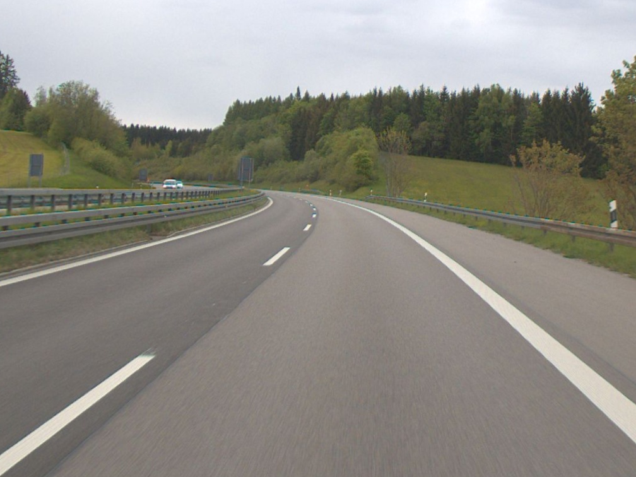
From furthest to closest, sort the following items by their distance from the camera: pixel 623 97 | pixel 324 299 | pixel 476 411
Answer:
pixel 623 97 > pixel 324 299 > pixel 476 411

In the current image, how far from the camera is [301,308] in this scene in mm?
13191

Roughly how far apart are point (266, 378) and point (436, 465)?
2.78 metres

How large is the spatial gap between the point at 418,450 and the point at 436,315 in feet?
21.0

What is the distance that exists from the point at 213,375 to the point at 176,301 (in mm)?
5494

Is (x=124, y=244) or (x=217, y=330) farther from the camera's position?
(x=124, y=244)

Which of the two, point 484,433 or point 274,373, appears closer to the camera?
point 484,433

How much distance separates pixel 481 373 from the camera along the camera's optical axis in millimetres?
8469

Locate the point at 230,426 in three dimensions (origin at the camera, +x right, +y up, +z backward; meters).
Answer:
(-0.55, -1.15, -6.68)

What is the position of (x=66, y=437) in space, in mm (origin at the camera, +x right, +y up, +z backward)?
(-1527, -1157, -6435)

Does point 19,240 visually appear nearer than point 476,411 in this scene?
No

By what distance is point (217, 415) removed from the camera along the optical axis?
699 cm

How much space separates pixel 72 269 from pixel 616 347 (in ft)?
40.2

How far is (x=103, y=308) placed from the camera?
1316 cm

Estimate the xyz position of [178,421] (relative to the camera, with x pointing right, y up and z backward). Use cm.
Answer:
(-90, -114, -681)

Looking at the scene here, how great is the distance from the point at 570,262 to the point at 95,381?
49.2ft

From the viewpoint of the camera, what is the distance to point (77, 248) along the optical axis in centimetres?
2317

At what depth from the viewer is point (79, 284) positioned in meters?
16.4

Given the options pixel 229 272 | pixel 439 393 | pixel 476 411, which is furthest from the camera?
pixel 229 272

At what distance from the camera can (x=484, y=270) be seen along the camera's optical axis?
18.8 metres

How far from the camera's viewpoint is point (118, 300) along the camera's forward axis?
14140 millimetres

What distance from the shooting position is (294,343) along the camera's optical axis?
33.0 feet

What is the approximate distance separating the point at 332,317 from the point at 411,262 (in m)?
9.03
